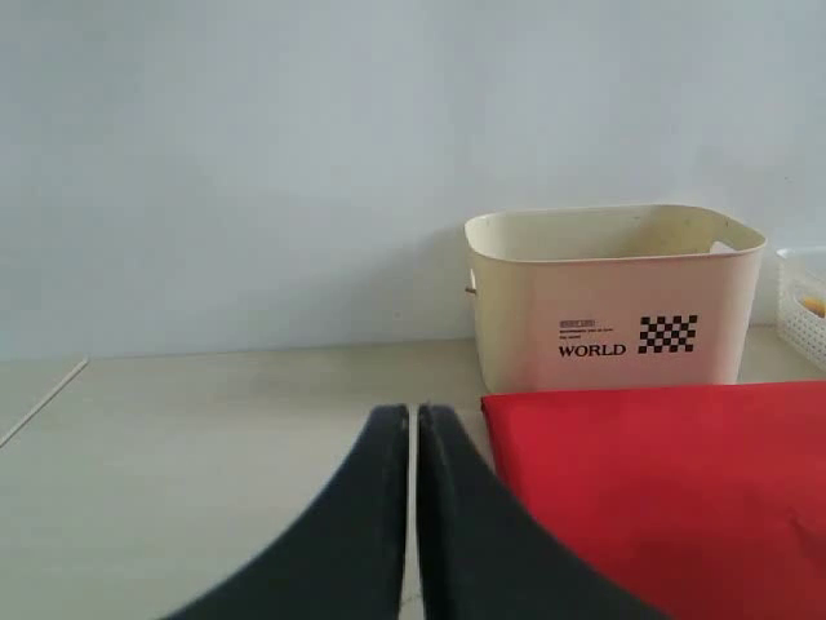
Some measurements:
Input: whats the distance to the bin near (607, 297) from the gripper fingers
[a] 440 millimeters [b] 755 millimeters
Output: a
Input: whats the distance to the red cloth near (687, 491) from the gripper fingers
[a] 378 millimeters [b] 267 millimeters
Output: a
